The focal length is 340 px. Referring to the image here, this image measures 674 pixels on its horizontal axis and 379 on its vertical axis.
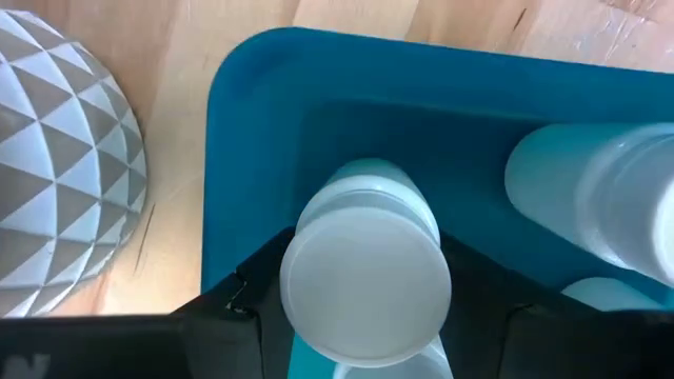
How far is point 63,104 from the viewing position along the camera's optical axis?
0.342 ft

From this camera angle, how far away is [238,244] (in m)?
0.15

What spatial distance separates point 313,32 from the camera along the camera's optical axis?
0.13 metres

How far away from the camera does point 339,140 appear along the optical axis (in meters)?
0.14

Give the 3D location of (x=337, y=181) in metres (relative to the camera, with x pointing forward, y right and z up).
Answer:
(0.091, 0.001, 0.001)

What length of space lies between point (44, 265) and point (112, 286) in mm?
71

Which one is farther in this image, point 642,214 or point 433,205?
point 433,205

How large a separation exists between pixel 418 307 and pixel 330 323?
0.064 ft

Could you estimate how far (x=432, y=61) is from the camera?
0.432ft

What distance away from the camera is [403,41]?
13.1 centimetres

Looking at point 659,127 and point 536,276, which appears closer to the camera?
point 659,127

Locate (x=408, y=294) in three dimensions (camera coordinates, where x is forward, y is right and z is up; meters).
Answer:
(0.073, 0.015, -0.023)

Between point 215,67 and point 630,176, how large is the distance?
0.14m

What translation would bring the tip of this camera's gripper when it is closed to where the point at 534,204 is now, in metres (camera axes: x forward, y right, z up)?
(0.008, 0.058, 0.012)

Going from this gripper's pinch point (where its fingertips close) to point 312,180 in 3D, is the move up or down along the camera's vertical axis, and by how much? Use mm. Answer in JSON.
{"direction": "up", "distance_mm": 21}

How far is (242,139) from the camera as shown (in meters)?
0.14

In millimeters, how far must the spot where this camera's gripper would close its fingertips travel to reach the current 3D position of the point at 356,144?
47

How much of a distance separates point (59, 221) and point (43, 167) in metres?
0.02

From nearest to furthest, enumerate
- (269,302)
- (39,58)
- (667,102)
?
(269,302) < (39,58) < (667,102)

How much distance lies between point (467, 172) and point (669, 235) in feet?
0.24

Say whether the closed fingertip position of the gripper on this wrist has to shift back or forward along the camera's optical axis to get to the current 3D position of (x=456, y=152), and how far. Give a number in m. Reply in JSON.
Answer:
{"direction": "forward", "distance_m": 0.031}

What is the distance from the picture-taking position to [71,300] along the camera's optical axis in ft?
0.55

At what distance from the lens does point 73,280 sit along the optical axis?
12.0cm

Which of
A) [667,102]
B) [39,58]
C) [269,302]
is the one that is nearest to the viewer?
[269,302]

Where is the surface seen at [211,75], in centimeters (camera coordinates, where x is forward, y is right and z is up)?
(14.2, -5.2, 4.6)

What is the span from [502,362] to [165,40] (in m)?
0.16

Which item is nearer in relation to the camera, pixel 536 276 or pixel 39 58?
pixel 39 58
